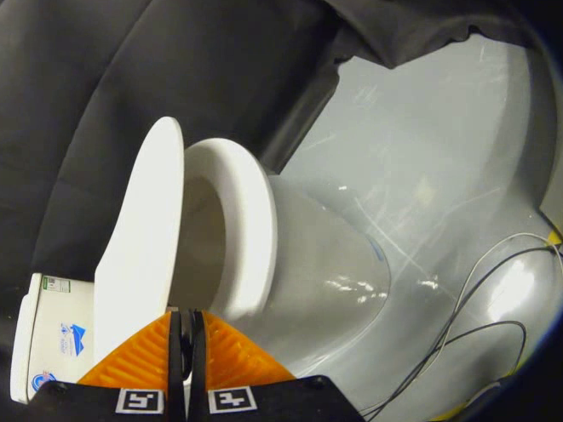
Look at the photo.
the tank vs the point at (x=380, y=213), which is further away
The point at (x=380, y=213).
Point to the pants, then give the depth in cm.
Not in view.
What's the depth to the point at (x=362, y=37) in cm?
~65.9 cm.
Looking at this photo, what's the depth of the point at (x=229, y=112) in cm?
~68.1 cm.
